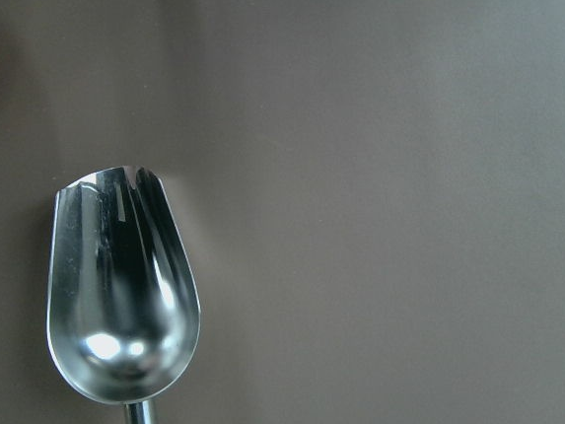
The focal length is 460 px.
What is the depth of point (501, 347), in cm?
31.3
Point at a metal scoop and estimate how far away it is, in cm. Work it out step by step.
Position in the image: (122, 301)
Edges: (123, 167), (123, 403)
Size in the image = 403 - 167 = 236 px
Actual size ≈ 14.9 cm
Distance = focal length · actual size / size in the image = 460 · 14.9 / 236 = 29.0 cm
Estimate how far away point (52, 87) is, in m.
0.309
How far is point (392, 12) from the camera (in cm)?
29.6
